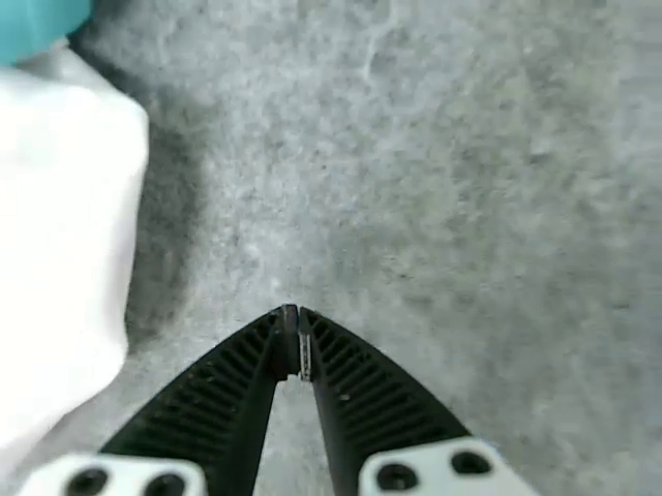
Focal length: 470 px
Measure how far the spot at pixel (425, 99) and the white shirt @ (63, 226) are from each other.
[A] 0.054 m
[B] 0.099 m
[C] 0.029 m
[D] 0.181 m

B

Is the spot at pixel (611, 181) nearer to the point the photo was taken from than the white shirt @ (63, 226)?
[A] Yes
[B] No

B

What distance separates the spot at pixel (611, 181) from the spot at pixel (522, 465)?
[A] 0.057 m
[B] 0.162 m
[C] 0.096 m

C

